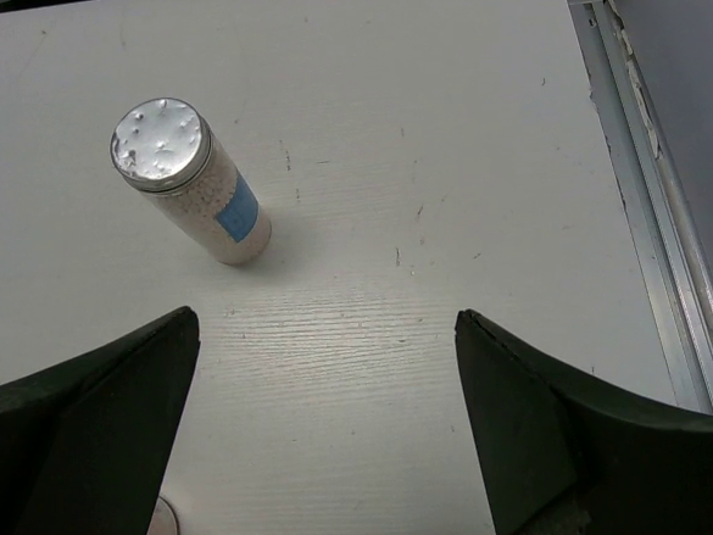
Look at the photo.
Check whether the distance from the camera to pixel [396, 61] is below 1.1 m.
Yes.

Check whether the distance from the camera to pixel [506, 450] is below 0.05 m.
No.

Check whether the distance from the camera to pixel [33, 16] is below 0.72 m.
Yes.

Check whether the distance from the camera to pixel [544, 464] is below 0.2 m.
Yes.

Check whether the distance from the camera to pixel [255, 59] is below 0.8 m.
Yes.

